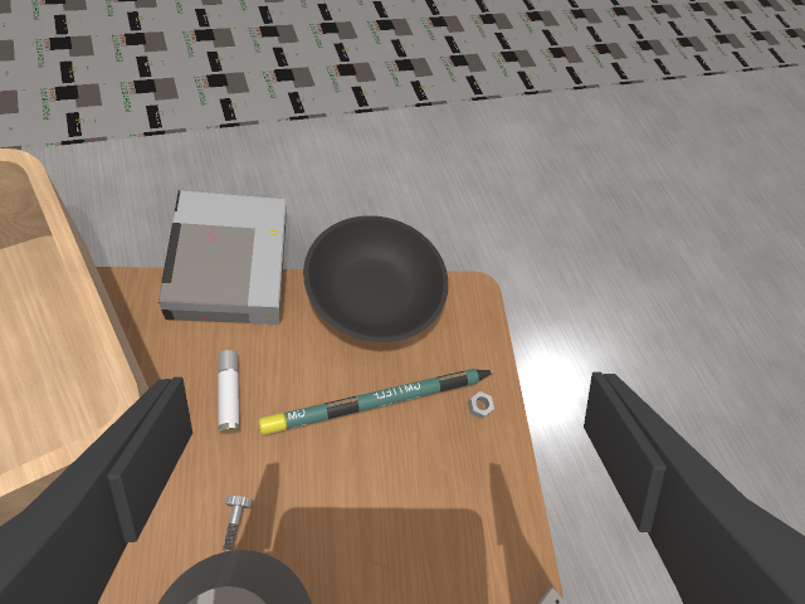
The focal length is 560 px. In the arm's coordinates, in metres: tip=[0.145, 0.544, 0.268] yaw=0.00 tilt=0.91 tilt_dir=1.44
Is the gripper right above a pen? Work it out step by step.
Pen: at (370, 400)
Spot straight below the gripper: (330, 513)
Offset right in the picture: about 0.020 m
Offset up in the picture: about 0.058 m
Picture right, in the arm's axes = (cos(yaw), sin(yaw)) = (cos(0.00), sin(0.00)) = (1.000, 0.000)
Picture up, in the arm's axes = (-sin(yaw), cos(yaw)) = (0.000, 1.000)
Move = offset right * picture right + offset up * picture up = 0.020 * (1.000, 0.000) + 0.058 * (0.000, 1.000) = (0.020, 0.058) m
Goal = tip + move = (0.145, 0.544) + (0.020, 0.058) = (0.165, 0.602) m
Distance to move = sqrt(0.020^2 + 0.058^2) = 0.061 m
Lined up (within 0.02 m)? 0.061 >= 0.02, so no
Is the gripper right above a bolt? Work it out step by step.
Bolt: at (234, 519)
Spot straight below the gripper: (330, 513)
Offset right in the picture: about -0.046 m
Offset up in the picture: about -0.003 m
Picture right, in the arm's axes = (cos(yaw), sin(yaw)) = (cos(0.00), sin(0.00)) = (1.000, 0.000)
Picture up, in the arm's axes = (-sin(yaw), cos(yaw)) = (0.000, 1.000)
Move = offset right * picture right + offset up * picture up = -0.046 * (1.000, 0.000) + (-0.003) * (0.000, 1.000) = (-0.046, -0.003) m
Goal = tip + move = (0.145, 0.544) + (-0.046, -0.003) = (0.099, 0.541) m
Distance to move = sqrt((-0.046)^2 + (-0.003)^2) = 0.046 m
Lined up (within 0.02 m)? 0.046 >= 0.02, so no
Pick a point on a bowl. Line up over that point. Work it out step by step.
Bowl: at (375, 278)
Spot straight below the gripper: (330, 513)
Offset right in the picture: about 0.023 m
Offset up in the picture: about 0.140 m
Picture right, in the arm's axes = (cos(yaw), sin(yaw)) = (cos(0.00), sin(0.00)) = (1.000, 0.000)
Picture up, in the arm's axes = (-sin(yaw), cos(yaw)) = (0.000, 1.000)
Move = offset right * picture right + offset up * picture up = 0.023 * (1.000, 0.000) + 0.140 * (0.000, 1.000) = (0.023, 0.140) m
Goal = tip + move = (0.145, 0.544) + (0.023, 0.140) = (0.168, 0.684) m
Distance to move = sqrt(0.023^2 + 0.140^2) = 0.142 m
Lined up already (within 0.02 m)? 0.142 >= 0.02, so no
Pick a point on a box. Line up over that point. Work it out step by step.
Box: at (224, 259)
Spot straight below the gripper: (330, 513)
Offset right in the picture: about -0.066 m
Offset up in the picture: about 0.133 m
Picture right, in the arm's axes = (cos(yaw), sin(yaw)) = (cos(0.00), sin(0.00)) = (1.000, 0.000)
Picture up, in the arm's axes = (-sin(yaw), cos(yaw)) = (0.000, 1.000)
Move = offset right * picture right + offset up * picture up = -0.066 * (1.000, 0.000) + 0.133 * (0.000, 1.000) = (-0.066, 0.133) m
Goal = tip + move = (0.145, 0.544) + (-0.066, 0.133) = (0.079, 0.677) m
Distance to move = sqrt((-0.066)^2 + 0.133^2) = 0.148 m
Lined up already (within 0.02 m)? 0.148 >= 0.02, so no
